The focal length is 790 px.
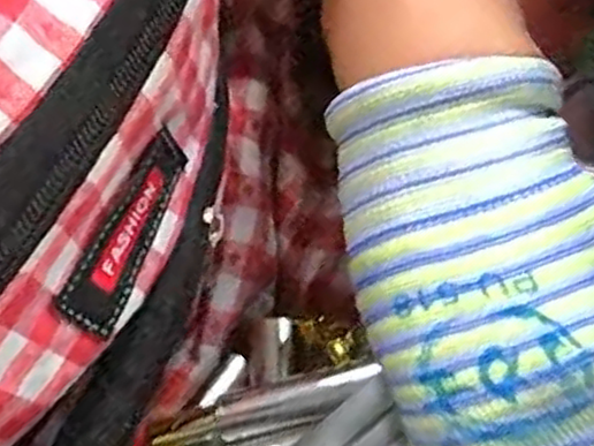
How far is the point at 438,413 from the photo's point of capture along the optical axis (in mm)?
172

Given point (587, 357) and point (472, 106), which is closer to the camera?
point (587, 357)

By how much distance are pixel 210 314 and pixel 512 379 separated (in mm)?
115

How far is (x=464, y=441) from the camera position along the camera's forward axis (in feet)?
0.557

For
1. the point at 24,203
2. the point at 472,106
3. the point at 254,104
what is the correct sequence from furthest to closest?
the point at 254,104 > the point at 472,106 > the point at 24,203

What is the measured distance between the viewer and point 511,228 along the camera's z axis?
0.179 m

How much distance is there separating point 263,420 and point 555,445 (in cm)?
10.6

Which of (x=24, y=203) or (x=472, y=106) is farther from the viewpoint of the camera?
(x=472, y=106)

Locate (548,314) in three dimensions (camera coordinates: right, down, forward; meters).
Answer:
(0.056, 0.020, 0.171)

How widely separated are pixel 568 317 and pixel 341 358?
101 mm

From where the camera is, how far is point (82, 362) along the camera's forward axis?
20.0 cm

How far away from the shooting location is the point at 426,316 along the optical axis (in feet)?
0.578

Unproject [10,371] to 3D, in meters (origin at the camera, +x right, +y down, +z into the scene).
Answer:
(-0.062, 0.033, 0.183)

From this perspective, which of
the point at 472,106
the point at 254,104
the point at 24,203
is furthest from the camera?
the point at 254,104

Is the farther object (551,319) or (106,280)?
(106,280)

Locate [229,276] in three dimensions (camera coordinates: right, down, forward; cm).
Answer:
(-2.1, 1.7, 25.5)

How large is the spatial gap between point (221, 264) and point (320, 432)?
0.061 m

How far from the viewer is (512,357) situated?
0.550ft

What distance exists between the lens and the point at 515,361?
167 mm

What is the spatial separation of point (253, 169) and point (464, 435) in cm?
12.5

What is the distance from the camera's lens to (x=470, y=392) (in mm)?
169

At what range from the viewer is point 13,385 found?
18.6 centimetres

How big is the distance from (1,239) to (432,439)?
0.326 ft
